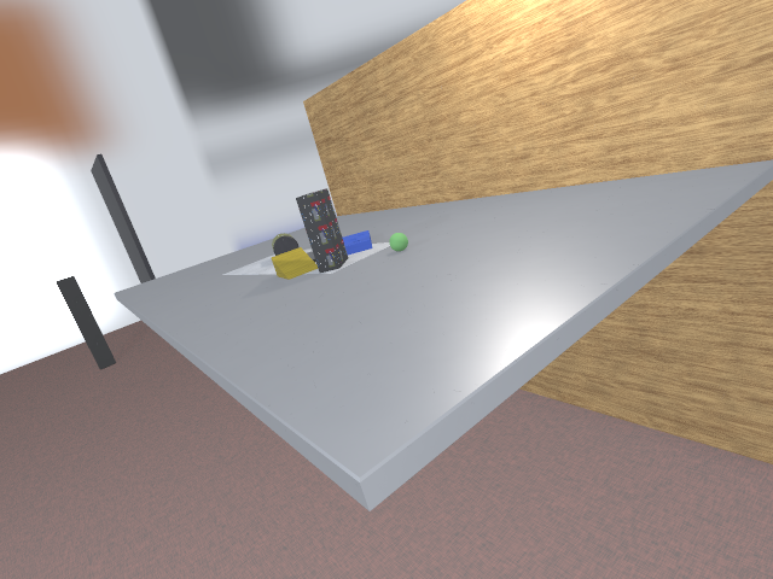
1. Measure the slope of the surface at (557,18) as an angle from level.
90 degrees
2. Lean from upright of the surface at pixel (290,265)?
60 degrees
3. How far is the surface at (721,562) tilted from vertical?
90 degrees
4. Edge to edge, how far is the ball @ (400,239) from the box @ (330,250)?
11.9 cm
